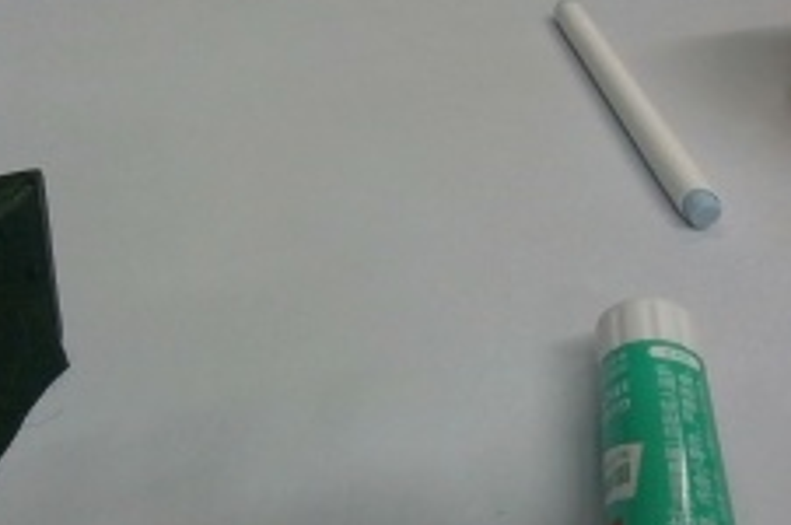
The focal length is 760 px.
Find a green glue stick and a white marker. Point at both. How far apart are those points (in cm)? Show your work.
Green glue stick: at (670, 512), depth ≈ 14.5 cm
White marker: at (663, 152), depth ≈ 26.3 cm
Difference across the image ≈ 8.6 cm
Depth difference = 26.3 - 14.5 = 11.8 cm
Total distance = sqrt(difference across the image^2 + depth difference^2) = sqrt(8.6^2 + 11.8^2) = 14.6 cm
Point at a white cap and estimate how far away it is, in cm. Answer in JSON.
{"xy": [649, 320], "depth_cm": 18.4}
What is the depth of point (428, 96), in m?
0.302
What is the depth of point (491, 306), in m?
0.218
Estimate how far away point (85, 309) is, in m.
0.211
